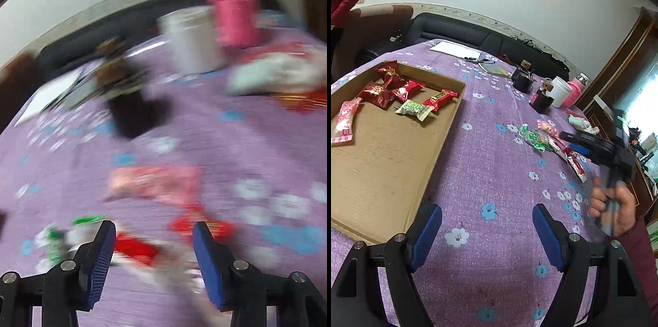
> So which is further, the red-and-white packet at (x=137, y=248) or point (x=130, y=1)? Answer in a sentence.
Of the red-and-white packet at (x=137, y=248) and point (x=130, y=1), the more remote from the camera is point (x=130, y=1).
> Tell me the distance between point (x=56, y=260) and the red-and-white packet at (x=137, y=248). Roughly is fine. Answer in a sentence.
The 3D distance between point (x=56, y=260) and the red-and-white packet at (x=137, y=248) comes to 8 centimetres.
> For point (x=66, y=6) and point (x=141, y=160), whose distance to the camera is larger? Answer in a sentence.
Depth comparison of point (x=66, y=6) and point (x=141, y=160): the farther is point (x=66, y=6).
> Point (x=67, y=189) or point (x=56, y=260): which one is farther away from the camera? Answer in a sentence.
Of point (x=67, y=189) and point (x=56, y=260), the one farther from the camera is point (x=67, y=189).
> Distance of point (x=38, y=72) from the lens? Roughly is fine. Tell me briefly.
The camera is separated from point (x=38, y=72) by 143 centimetres.
